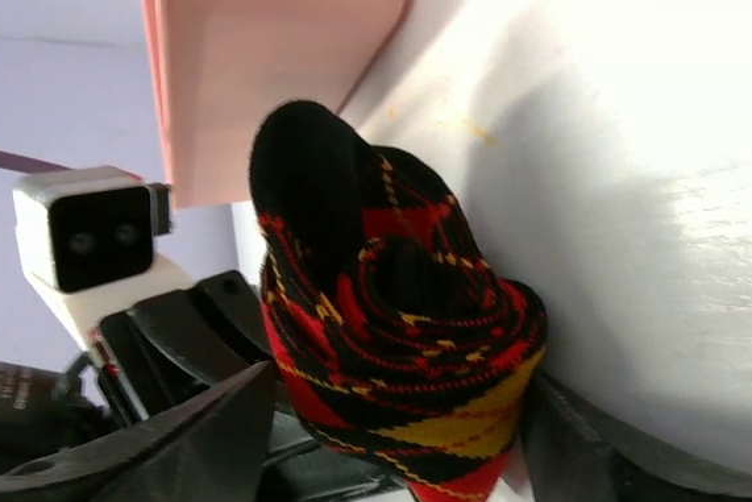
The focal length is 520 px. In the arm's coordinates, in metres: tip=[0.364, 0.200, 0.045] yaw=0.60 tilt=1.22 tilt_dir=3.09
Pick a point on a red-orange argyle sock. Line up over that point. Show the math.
Red-orange argyle sock: pixel (410, 349)
Where the gripper would land: (499, 359)
Offset right in the image: about 0.029 m, ignoring height (the point only appears left of the landing spot because of the viewpoint)
Offset up in the image: about 0.019 m
Image right, in the arm's axes = (cos(yaw), sin(yaw)) = (cos(0.60), sin(0.60)) = (0.825, 0.565)
Image up, in the arm's axes = (-sin(yaw), cos(yaw)) = (-0.565, 0.825)
Move = offset right * image right + offset up * image up = 0.029 * (0.825, 0.565) + 0.019 * (-0.565, 0.825) = (0.013, 0.032) m
Target = tip + move = (0.364, 0.200) + (0.013, 0.032) = (0.377, 0.232) m
Length of the move = sqrt(0.013^2 + 0.032^2) = 0.035 m
Lined up before the move (within 0.02 m)? 0.035 >= 0.02, so no
